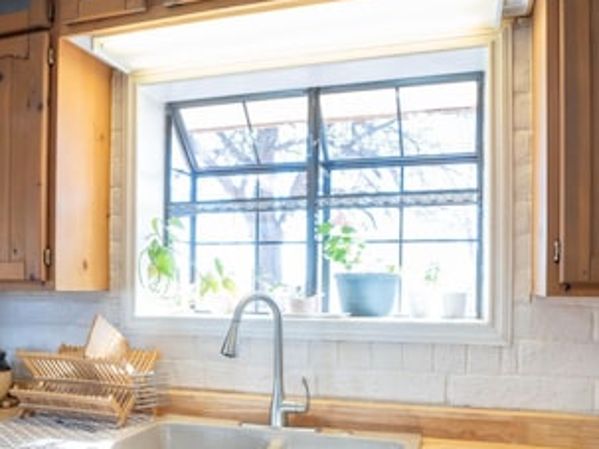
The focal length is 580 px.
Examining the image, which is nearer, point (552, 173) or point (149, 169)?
point (552, 173)

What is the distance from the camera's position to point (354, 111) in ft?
7.30

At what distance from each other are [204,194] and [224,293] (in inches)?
17.3

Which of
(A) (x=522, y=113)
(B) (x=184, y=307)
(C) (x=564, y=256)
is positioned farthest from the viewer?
(B) (x=184, y=307)

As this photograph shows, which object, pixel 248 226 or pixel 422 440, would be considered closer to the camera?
pixel 422 440

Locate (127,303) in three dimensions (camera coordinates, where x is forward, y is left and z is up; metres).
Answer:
(2.08, 0.64, -0.30)

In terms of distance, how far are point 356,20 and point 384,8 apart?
0.37ft

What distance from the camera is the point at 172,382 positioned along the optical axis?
1.98m

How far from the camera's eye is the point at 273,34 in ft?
6.30

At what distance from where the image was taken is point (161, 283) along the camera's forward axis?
7.12ft

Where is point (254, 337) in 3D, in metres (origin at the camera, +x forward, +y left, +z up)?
(1.93, 0.16, -0.39)

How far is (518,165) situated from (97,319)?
57.1 inches

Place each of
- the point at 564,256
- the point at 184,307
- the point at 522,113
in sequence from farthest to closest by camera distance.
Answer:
the point at 184,307 > the point at 522,113 > the point at 564,256

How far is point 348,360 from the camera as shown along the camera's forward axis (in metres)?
1.84

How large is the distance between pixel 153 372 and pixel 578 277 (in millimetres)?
1306

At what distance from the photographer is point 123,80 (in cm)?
219

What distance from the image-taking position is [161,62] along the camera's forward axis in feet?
6.96

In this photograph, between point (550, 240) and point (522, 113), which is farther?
point (522, 113)

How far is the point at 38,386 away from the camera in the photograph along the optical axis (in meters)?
1.82

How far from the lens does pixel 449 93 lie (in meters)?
2.15

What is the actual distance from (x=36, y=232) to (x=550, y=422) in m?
1.65

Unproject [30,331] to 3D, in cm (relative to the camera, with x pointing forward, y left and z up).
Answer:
(218, 106, -42)

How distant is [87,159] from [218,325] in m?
0.74
